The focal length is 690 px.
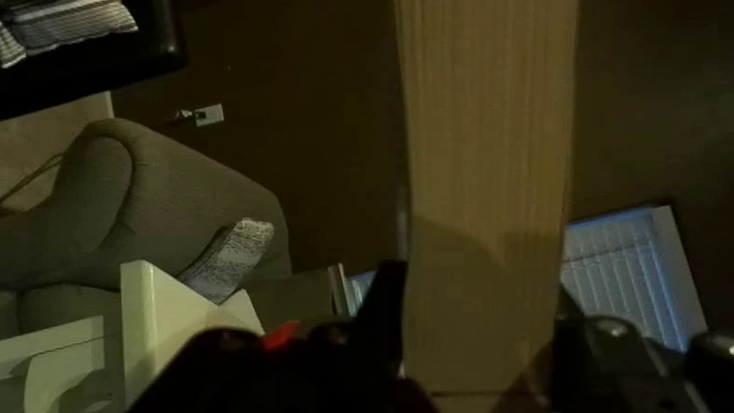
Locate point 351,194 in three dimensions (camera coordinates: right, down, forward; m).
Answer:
(-0.060, -0.044, 2.501)

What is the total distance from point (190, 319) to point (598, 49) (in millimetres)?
2336

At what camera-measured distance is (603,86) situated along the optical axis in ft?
7.86

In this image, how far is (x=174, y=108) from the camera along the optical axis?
2.71 meters

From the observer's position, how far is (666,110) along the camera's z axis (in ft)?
7.66

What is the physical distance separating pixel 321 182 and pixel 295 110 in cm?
30.4

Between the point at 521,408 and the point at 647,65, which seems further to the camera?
the point at 647,65

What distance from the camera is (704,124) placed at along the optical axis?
90.57 inches

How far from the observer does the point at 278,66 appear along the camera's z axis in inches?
104.97

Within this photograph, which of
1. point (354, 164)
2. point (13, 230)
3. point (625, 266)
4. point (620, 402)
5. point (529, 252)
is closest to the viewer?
point (620, 402)

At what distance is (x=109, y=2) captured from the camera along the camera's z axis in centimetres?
152.7

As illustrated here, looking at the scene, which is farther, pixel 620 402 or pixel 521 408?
pixel 521 408

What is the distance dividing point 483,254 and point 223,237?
1.76 meters

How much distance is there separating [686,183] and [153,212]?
1.68 meters

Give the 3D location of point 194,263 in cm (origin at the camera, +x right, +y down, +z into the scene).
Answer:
(-45.7, 15.2, 179.7)

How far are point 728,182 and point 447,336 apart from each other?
7.852 ft

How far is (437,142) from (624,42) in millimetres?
2503

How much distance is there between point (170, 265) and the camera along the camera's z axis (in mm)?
1717

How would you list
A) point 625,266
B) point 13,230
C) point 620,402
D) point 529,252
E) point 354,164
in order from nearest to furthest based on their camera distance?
1. point 620,402
2. point 529,252
3. point 13,230
4. point 625,266
5. point 354,164

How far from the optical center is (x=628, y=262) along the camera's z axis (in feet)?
7.40

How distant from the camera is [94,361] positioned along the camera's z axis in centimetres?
33.9

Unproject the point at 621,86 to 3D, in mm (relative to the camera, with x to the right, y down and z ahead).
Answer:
(856, -405, 2382)

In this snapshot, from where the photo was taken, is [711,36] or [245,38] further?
[245,38]
